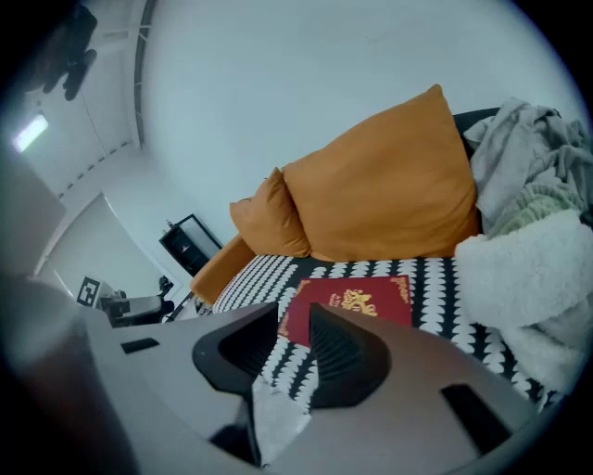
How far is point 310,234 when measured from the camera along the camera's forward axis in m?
0.484

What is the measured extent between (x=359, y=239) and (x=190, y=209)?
2.504m

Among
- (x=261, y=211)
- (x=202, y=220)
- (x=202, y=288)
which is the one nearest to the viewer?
(x=261, y=211)

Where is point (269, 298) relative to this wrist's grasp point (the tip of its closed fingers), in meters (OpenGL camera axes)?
(-0.089, -0.173, -0.375)

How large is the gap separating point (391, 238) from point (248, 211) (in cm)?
54.1

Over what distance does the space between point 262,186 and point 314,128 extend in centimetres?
27.4

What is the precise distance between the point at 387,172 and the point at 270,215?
1.278 ft

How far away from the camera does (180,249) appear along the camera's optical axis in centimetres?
180.0

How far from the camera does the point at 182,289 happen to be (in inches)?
76.62

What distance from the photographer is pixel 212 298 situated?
0.743 meters

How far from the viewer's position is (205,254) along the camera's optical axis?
6.458 ft

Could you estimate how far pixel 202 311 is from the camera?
1.312 m

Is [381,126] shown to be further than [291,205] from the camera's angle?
No

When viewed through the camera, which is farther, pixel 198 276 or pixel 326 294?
pixel 198 276

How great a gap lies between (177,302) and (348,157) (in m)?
2.961

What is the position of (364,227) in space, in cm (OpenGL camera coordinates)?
(17.5, 2.1, -33.4)

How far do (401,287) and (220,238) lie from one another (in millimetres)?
2296

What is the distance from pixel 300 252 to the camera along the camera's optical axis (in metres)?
0.561

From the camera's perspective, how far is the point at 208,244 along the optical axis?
2.124 metres

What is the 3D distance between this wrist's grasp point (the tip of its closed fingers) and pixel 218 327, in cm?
5.8

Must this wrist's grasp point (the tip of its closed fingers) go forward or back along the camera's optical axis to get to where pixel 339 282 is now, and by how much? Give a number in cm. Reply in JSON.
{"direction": "forward", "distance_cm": 21.6}

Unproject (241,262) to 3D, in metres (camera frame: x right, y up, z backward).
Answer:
(-0.356, -0.171, -0.881)

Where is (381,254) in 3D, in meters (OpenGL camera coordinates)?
(0.236, -0.051, -0.349)

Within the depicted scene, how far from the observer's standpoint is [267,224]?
20.78 inches

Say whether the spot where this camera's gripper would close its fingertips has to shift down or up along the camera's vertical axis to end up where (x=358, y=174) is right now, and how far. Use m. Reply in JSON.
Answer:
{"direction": "up", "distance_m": 0.195}

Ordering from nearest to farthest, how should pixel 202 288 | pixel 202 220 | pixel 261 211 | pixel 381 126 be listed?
pixel 381 126, pixel 261 211, pixel 202 288, pixel 202 220

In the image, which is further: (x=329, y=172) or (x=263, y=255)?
(x=263, y=255)
